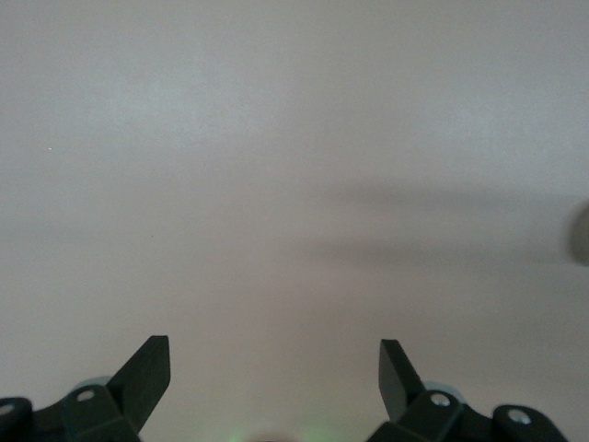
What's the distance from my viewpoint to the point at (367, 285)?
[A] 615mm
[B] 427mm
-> A
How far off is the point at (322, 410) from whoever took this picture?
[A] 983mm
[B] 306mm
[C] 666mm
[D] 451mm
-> C
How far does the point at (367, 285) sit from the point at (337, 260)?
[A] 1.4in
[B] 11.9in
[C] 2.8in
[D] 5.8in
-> C
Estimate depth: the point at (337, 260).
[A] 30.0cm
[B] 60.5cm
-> B
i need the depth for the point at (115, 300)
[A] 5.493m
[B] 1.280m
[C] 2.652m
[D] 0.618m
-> D
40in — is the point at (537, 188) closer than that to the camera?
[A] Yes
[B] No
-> A
